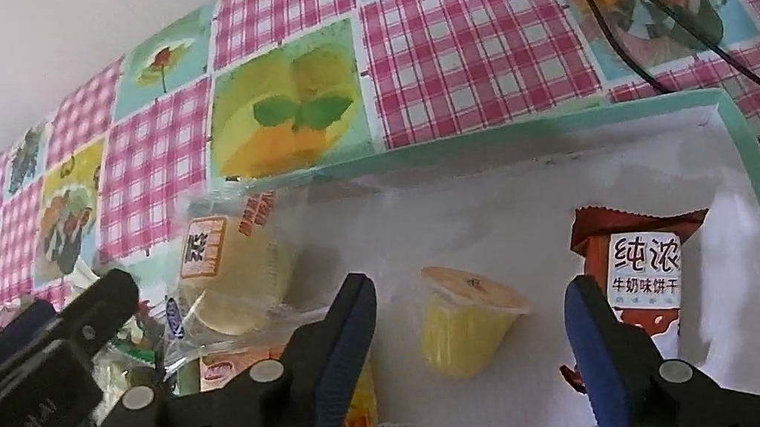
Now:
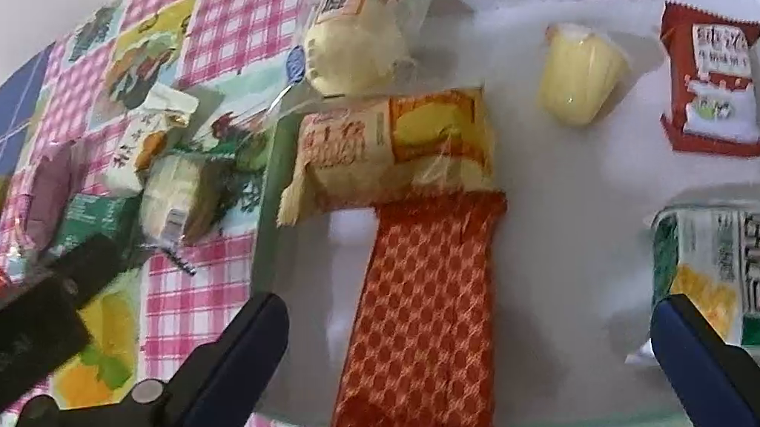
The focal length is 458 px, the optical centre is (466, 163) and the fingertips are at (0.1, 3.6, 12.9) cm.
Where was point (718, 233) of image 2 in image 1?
out of view
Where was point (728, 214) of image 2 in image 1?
out of view
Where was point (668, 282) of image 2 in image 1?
out of view
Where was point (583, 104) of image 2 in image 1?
[468, 362]
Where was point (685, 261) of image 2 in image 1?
out of view
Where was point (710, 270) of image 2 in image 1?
out of view
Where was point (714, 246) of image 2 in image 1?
out of view
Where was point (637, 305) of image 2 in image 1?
out of view
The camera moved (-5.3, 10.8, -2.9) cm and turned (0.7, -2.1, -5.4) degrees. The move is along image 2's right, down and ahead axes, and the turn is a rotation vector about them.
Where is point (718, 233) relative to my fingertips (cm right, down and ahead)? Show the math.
Same point in image 1: out of view, so can't triangulate
Estimated depth: about 15.5 cm
Right of the camera: about 9.7 cm
Down from the camera: about 2.7 cm
From the fingertips = (right, down, depth) - fingertips = (9.7, 2.7, 15.5) - (0.1, 3.6, 12.9) = (9.6, -0.9, 2.6) cm
Would the fingertips close on that exact spot? no
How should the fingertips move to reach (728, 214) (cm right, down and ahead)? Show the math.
Same point in image 1: out of view, so can't triangulate
Estimated depth: about 15.8 cm
Right of the camera: about 10.3 cm
Down from the camera: about 2.0 cm
From the fingertips = (right, down, depth) - fingertips = (10.3, 2.0, 15.8) - (0.1, 3.6, 12.9) = (10.2, -1.6, 2.9) cm
Would the fingertips close on that exact spot? no
